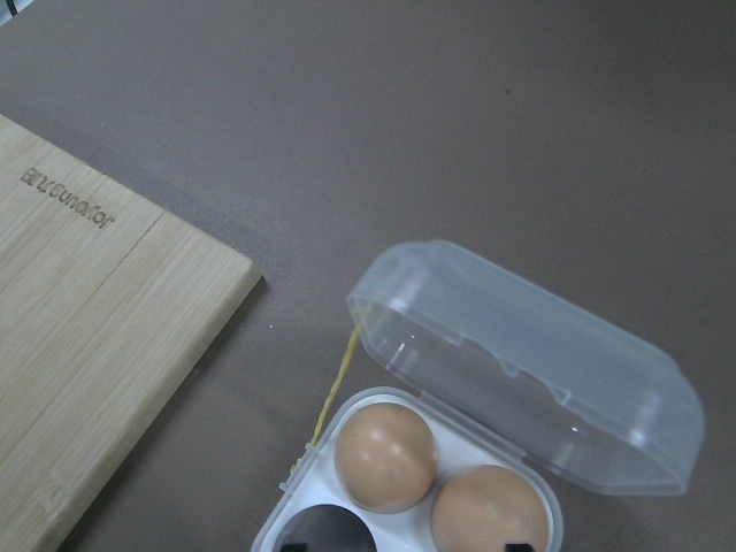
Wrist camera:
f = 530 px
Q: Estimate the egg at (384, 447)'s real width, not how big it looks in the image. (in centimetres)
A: Approximately 4.0cm.
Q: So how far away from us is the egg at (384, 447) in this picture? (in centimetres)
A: Approximately 20.1cm.
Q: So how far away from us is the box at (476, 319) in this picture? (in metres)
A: Approximately 0.135m.
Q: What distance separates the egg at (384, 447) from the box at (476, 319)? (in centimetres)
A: Approximately 8.8cm.
